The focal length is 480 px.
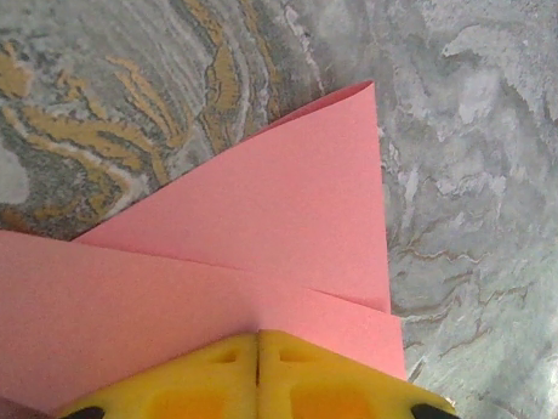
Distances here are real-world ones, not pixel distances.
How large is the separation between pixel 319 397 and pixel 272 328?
20 millimetres

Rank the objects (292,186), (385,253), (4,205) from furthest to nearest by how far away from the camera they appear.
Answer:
(385,253), (292,186), (4,205)

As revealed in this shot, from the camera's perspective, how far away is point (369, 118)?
97 mm

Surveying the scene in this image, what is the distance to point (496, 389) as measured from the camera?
0.240 m

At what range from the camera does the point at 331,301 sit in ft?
0.336

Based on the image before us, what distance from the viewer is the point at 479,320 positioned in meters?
0.192

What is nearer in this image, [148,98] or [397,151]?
[148,98]

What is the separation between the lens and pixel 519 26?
143 millimetres

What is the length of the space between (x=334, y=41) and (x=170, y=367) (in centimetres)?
6.3

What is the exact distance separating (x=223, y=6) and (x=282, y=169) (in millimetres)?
29

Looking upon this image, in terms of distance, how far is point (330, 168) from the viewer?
92mm

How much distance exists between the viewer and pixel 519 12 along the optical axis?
14.0 centimetres

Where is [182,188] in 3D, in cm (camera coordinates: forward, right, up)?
(7.1, -1.5, 0.3)

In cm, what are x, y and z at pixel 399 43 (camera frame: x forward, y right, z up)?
(10.2, 2.6, 3.6)

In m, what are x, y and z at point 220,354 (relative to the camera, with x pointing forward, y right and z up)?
(0.081, -0.010, -0.024)

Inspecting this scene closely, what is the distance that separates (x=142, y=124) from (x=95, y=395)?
0.039 m

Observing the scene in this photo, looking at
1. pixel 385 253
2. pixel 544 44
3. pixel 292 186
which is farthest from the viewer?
pixel 544 44

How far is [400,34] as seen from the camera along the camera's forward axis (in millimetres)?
101

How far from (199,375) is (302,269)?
0.098 ft

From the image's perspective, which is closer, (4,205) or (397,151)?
(4,205)

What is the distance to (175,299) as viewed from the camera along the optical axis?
7.3 centimetres

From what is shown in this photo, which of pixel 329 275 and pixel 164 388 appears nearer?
pixel 164 388

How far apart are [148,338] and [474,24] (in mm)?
110
